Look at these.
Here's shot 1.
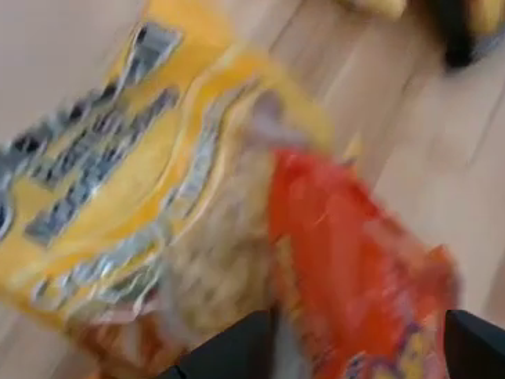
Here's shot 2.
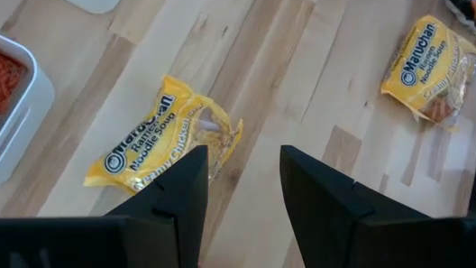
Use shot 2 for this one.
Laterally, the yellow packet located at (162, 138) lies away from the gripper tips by 0.066 metres to the left.
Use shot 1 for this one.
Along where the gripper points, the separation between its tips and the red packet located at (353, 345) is 0.025 metres.
